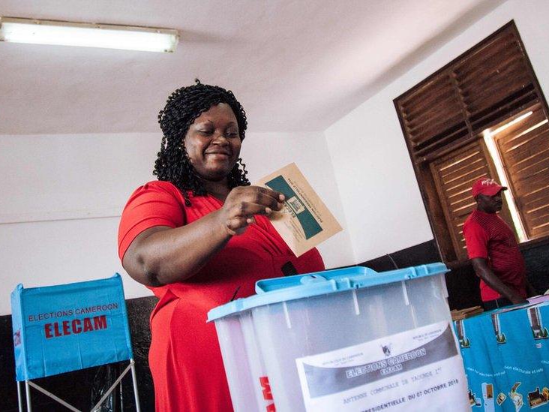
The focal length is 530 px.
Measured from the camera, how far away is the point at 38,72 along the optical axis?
402 cm

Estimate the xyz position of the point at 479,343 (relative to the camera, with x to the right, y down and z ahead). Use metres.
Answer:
(1.11, 0.74, 2.83)

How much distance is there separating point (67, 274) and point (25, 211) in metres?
0.64

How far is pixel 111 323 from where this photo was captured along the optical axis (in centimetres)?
381

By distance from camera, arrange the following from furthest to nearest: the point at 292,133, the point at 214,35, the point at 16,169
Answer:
1. the point at 292,133
2. the point at 16,169
3. the point at 214,35

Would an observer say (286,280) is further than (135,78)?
No

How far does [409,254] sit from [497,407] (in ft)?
8.55

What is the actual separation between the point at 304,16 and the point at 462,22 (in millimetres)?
1464

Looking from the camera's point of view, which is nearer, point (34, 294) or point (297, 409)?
point (297, 409)

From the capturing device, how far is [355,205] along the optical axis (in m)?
6.02

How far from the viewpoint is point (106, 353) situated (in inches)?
146

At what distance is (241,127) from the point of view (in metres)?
1.49

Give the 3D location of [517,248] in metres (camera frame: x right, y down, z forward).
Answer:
(1.75, 0.30, 3.77)

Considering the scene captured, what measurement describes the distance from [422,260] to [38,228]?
137 inches

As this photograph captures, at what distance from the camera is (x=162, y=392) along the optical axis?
1.00m

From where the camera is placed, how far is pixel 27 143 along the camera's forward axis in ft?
15.9

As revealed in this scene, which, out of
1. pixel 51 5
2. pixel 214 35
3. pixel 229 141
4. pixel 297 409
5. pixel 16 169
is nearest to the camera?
pixel 297 409

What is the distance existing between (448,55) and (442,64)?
102 mm

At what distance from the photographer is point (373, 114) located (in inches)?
222

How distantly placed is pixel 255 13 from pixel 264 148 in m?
2.27

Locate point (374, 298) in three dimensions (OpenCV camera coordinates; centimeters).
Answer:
(16, 15, 84)

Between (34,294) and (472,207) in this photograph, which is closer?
(34,294)

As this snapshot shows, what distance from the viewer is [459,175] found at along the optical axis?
487 centimetres
